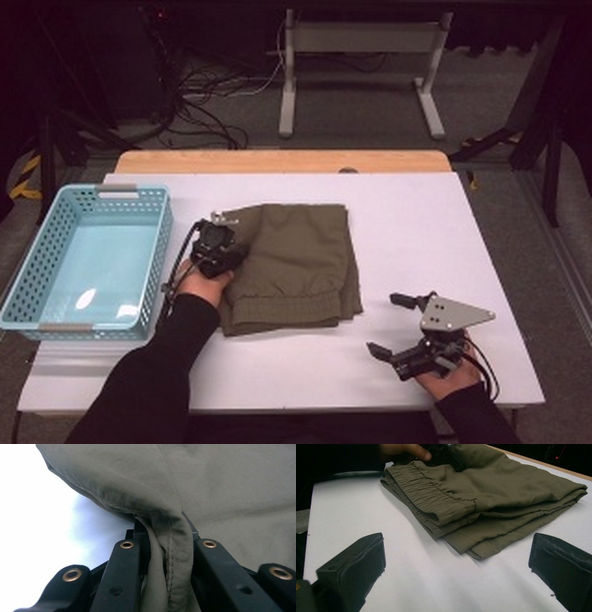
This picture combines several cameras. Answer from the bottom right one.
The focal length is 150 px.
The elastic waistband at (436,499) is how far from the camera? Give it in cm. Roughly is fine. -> 20 cm
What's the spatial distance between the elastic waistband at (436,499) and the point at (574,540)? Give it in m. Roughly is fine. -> 0.19 m
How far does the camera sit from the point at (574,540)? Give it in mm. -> 202 mm
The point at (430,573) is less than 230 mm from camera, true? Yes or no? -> yes
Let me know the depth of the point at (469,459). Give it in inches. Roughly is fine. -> 13 in
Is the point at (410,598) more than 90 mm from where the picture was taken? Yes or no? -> yes
